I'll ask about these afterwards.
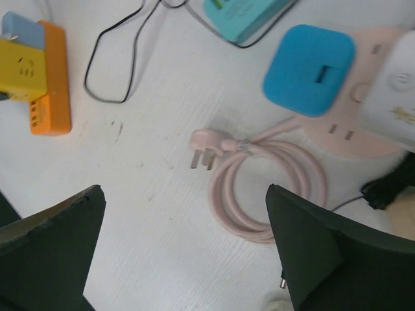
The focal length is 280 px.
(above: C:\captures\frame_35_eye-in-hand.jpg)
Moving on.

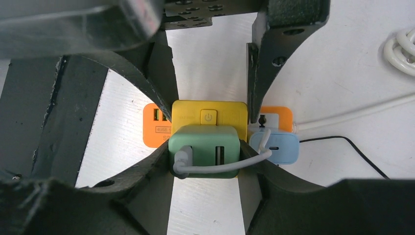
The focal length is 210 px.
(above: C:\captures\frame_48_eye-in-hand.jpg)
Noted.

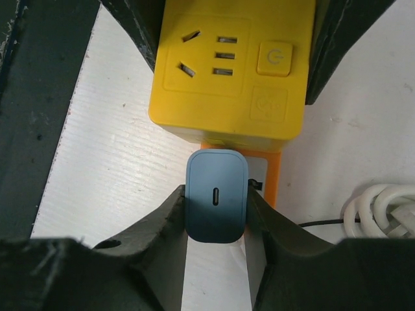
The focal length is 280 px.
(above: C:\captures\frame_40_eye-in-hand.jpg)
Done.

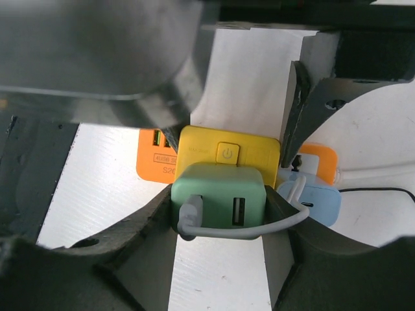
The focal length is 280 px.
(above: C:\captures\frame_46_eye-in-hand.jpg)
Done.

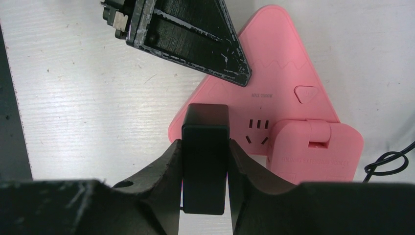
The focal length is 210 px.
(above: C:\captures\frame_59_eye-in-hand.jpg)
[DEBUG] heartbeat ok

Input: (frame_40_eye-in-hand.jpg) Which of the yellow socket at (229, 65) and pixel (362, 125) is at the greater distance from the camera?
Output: Pixel (362, 125) is deeper.
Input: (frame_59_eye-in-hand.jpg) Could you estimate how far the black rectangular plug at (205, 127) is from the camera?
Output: Estimated at 13.5 centimetres.
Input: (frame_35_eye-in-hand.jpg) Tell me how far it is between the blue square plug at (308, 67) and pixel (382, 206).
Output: About 12.7 centimetres apart.
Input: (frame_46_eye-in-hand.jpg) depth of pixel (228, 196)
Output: The camera is 11.7 centimetres from pixel (228, 196).
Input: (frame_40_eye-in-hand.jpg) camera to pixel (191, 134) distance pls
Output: About 13.1 centimetres from the camera.
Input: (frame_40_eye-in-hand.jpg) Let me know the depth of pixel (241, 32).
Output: I'd say 10.7 centimetres.
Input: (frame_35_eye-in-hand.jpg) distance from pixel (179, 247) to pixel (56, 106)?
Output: Best guess: 25.0 centimetres.
